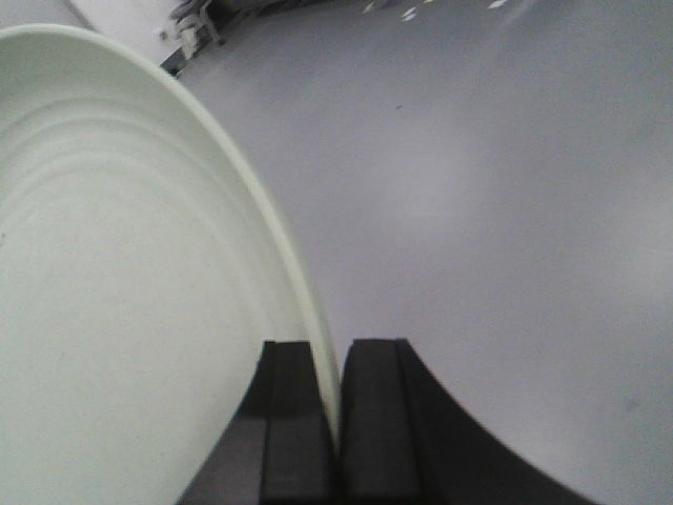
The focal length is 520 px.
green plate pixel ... (126,315)
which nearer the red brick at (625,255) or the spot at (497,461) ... Not in this picture.
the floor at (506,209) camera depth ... 148.8 centimeters.
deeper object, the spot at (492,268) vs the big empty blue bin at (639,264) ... Not in the image.
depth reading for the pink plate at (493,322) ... Not in this picture.
